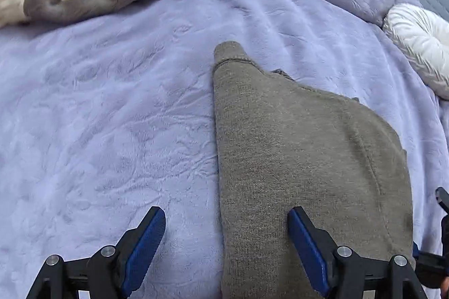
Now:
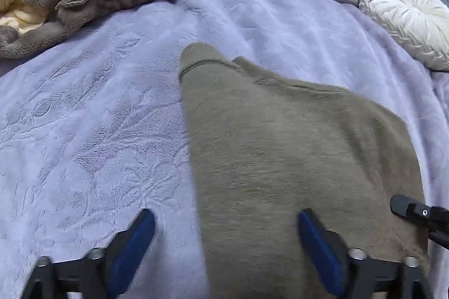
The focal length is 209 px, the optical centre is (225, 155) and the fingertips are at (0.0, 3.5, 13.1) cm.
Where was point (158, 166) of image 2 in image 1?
[207, 144]
